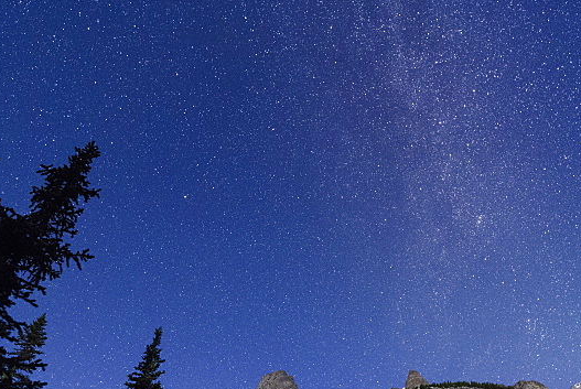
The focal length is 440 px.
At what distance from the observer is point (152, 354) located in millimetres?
23428

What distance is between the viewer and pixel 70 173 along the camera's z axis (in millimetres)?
16408

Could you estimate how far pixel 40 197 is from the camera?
634 inches

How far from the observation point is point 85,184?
16492mm

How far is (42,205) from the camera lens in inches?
631
